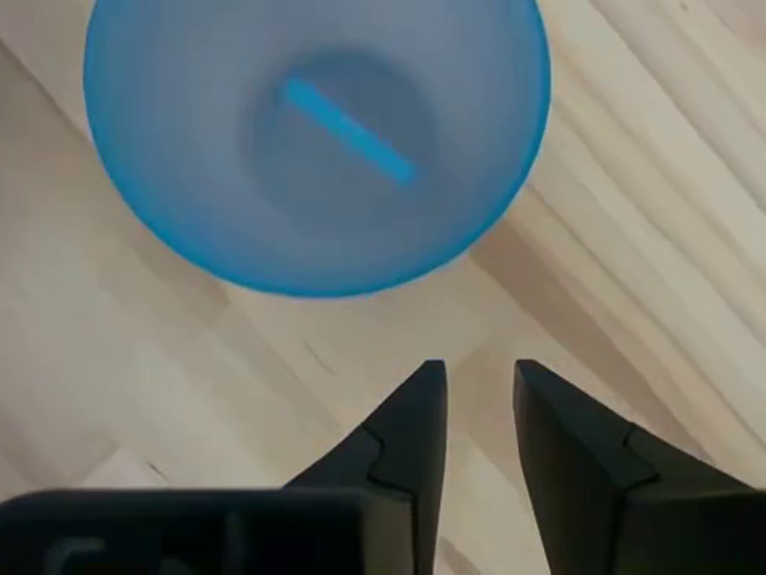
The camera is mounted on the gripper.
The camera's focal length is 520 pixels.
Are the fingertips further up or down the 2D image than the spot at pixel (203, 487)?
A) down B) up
B)
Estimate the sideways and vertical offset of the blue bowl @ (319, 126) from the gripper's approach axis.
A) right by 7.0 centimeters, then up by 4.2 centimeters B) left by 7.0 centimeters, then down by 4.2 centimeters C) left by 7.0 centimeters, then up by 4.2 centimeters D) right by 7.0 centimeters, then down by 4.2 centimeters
C)
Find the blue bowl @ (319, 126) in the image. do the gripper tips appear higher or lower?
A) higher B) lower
B)
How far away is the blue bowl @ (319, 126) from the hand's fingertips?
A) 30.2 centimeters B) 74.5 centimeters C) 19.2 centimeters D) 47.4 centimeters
C)
